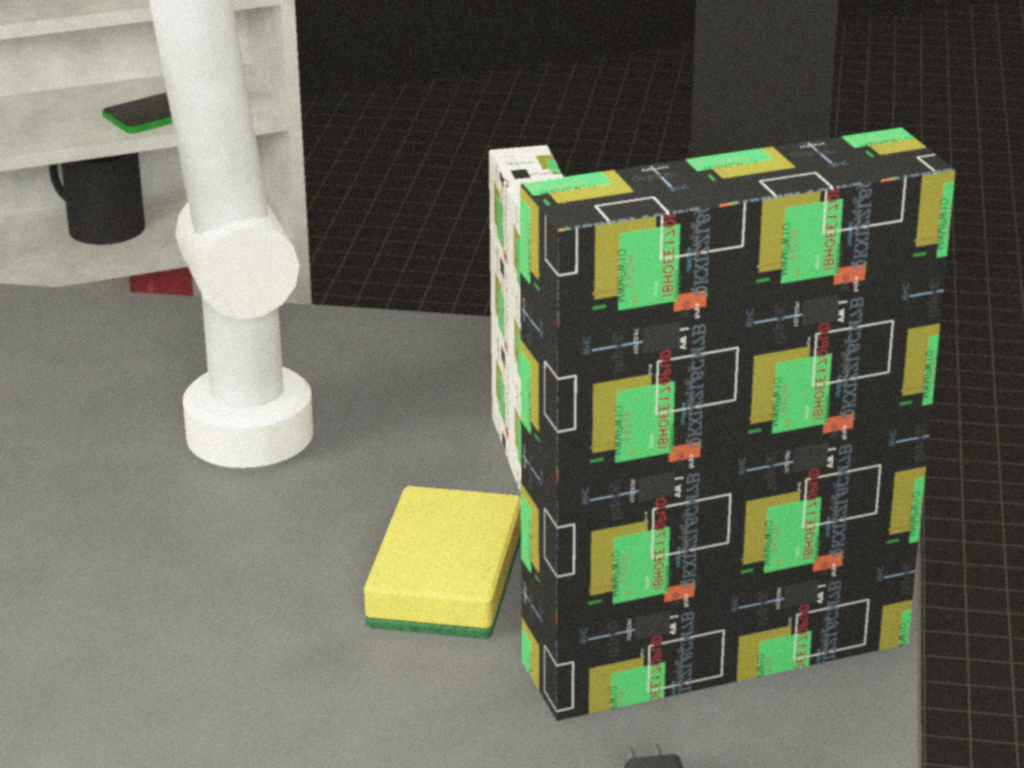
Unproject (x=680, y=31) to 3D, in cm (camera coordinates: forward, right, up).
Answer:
(388.0, 29.3, 61.3)

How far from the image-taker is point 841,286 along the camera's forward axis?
1043 mm

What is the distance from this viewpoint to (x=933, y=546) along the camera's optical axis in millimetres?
2513

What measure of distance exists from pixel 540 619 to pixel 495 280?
26.9 centimetres

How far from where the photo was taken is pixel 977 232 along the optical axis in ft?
10.58

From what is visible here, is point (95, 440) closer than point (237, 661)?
No

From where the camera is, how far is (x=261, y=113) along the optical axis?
245.9 cm

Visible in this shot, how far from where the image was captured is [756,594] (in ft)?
3.66

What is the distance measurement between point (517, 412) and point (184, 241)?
21.6 cm

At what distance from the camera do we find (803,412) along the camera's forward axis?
107.1 centimetres

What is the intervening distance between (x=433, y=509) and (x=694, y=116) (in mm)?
1430

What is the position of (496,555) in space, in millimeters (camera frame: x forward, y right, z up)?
(1195, -8, -92)

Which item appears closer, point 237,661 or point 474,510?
point 237,661

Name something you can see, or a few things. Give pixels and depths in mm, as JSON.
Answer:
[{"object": "box", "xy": [725, 413], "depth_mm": 1056}]

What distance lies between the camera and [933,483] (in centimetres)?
262.9

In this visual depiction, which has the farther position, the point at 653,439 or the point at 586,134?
the point at 586,134

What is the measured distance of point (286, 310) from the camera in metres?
1.50

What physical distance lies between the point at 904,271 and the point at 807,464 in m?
0.11
